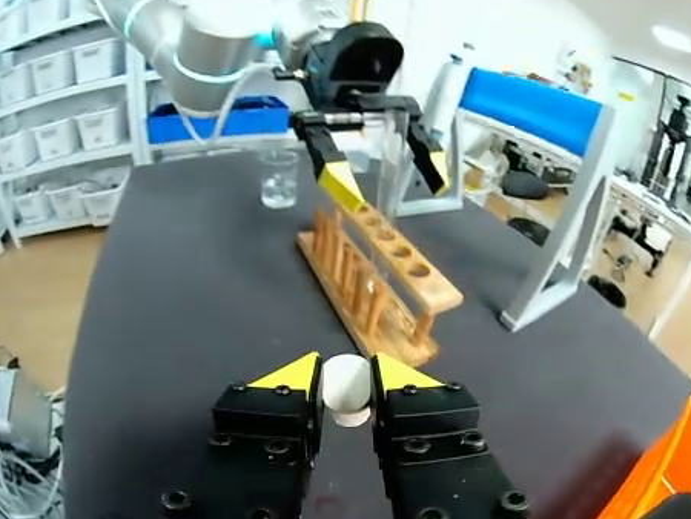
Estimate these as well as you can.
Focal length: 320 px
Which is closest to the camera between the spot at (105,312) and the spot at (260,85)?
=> The spot at (105,312).
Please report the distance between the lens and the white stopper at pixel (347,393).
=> 98 millimeters.
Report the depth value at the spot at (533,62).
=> 2842 millimeters.
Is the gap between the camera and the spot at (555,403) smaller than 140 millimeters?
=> No.
